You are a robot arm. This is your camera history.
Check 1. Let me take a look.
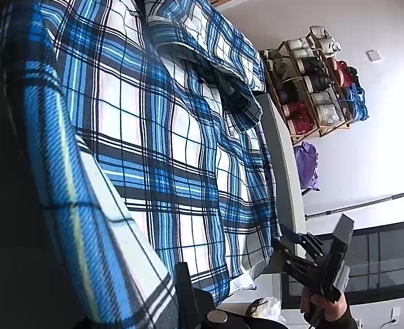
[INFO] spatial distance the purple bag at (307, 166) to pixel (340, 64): 0.7 m
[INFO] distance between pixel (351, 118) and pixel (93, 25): 1.4 m
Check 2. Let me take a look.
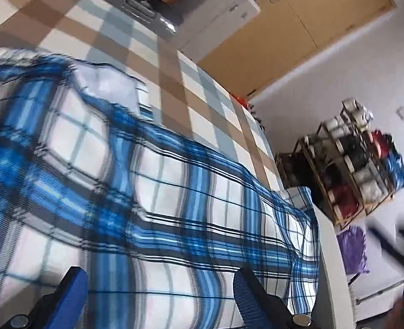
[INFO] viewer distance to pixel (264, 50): 1.9 m
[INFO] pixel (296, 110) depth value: 1.9 m
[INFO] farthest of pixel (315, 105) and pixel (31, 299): Pixel (315, 105)
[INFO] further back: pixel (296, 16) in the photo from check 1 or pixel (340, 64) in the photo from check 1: Pixel (296, 16) in the photo from check 1
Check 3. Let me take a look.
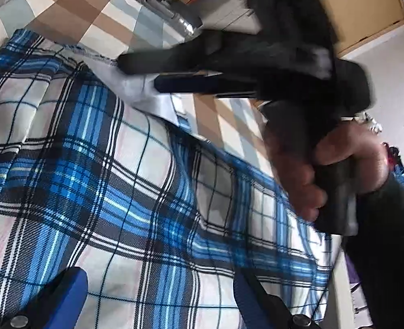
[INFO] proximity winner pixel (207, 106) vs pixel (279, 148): Pixel (279, 148)
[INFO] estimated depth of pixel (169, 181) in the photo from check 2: 0.2 m
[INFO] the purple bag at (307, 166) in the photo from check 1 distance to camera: 1.3 m
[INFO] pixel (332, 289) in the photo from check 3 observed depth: 0.5 m
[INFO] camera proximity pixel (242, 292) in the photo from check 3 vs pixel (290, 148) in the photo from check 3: Pixel (242, 292) in the photo from check 3
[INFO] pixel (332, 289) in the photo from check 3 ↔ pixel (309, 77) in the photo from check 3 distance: 0.6 m
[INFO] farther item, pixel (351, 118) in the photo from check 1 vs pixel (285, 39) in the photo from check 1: Pixel (285, 39) in the photo from check 1
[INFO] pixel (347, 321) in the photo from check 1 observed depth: 0.4 m
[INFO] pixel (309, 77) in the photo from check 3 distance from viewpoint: 0.1 m
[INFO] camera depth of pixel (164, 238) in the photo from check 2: 0.2 m
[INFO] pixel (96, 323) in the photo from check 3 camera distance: 0.1 m
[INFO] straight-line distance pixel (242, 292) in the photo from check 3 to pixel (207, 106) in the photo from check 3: 0.3 m
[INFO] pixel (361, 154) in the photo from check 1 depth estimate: 1.4 m
